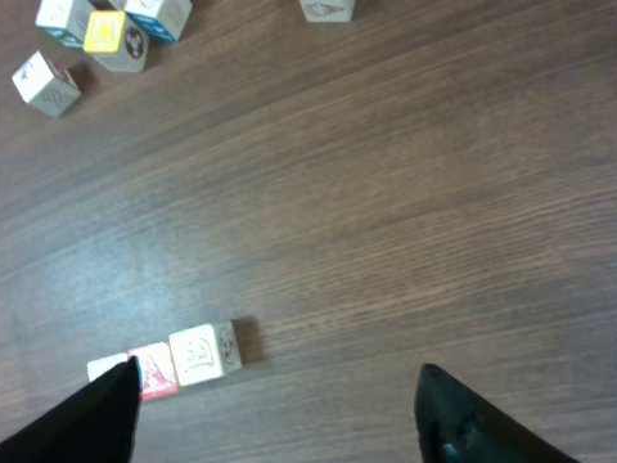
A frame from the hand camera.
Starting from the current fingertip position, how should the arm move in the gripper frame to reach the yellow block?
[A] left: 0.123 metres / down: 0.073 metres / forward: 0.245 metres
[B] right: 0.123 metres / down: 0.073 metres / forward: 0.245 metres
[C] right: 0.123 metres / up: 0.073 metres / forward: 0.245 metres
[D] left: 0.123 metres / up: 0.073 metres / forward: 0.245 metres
D
